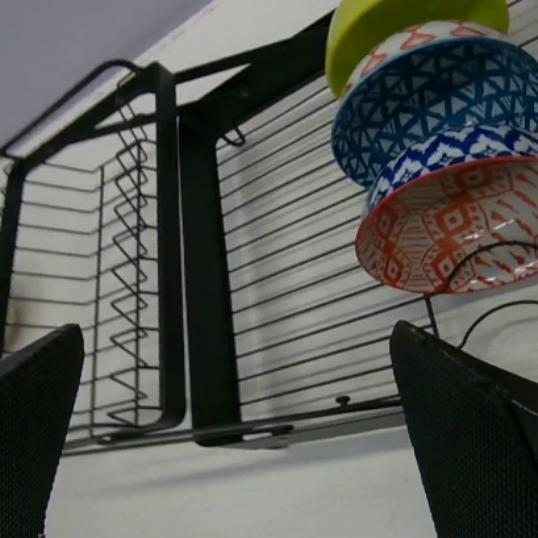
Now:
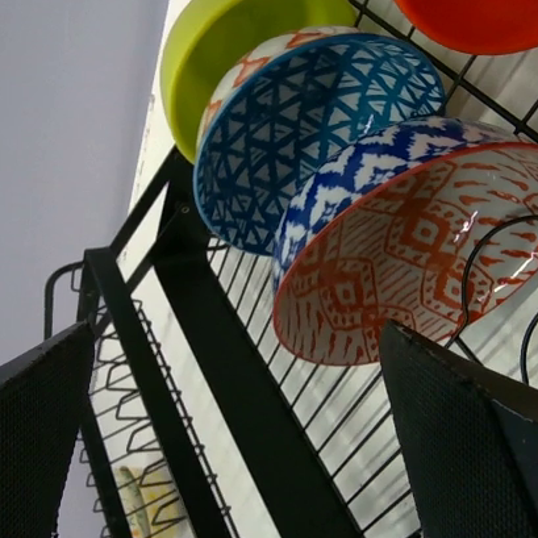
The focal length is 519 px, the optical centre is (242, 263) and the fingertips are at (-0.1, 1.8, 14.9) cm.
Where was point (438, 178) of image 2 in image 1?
[493, 189]
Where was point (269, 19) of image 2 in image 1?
[445, 2]
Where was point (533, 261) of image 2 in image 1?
[509, 276]
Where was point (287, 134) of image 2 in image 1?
[401, 94]
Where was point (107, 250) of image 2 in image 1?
[168, 76]
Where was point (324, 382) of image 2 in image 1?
[261, 270]
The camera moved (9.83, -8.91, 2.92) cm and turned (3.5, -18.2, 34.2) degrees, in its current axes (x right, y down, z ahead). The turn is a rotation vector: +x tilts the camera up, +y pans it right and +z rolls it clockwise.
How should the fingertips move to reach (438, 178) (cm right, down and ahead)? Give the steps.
Match in image 1: (493, 189)
Lens distortion: small
Without the rotation = (493, 189) rotated by (-3.5, 18.2, -34.2) degrees = (621, 0)
Parallax in x = 621 - 438 = 183 px
Pixels from centre = 621 - 242 = 379 px
Depth = (focal length * move right - pixels from centre * move ahead) / parallax = (519 * 9.83 - 379 * 2.92) / 183 = (5101.77 - 1106.68) / 183 = 3995.09 / 183 = 21.8 cm
Right of the camera = (x - centre x) * depth / focal length = (438 - 242) * 21.8 / 519 = 8.2 cm
Down from the camera = (y - centre y) * depth / focal length = (178 - 263) * 21.8 / 519 = -3.6 cm
Offset = (right, down, depth) - fingertips = (8.2, -3.6, 21.8) - (-0.1, 1.8, 14.9) = (8.3, -5.4, 6.9) cm
Between the fingers? no
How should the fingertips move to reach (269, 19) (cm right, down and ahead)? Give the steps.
Match in image 1: (445, 2)
Lens distortion: small
Without the rotation = (445, 2) rotated by (-3.5, 18.2, -34.2) degrees = (437, -117)
Parallax in x = 437 - 269 = 168 px
Pixels from centre = 437 - 242 = 195 px
Depth = (focal length * move right - pixels from centre * move ahead) / parallax = (519 * 9.83 - 195 * 2.92) / 168 = (5101.77 - 569.4) / 168 = 4532.37 / 168 = 27.0 cm
Right of the camera = (x - centre x) * depth / focal length = (269 - 242) * 27.0 / 519 = 1.4 cm
Down from the camera = (y - centre y) * depth / focal length = (19 - 263) * 27.0 / 519 = -12.7 cm
Offset = (right, down, depth) - fingertips = (1.4, -12.7, 27.0) - (-0.1, 1.8, 14.9) = (1.5, -14.5, 12.1) cm
Between the fingers? no
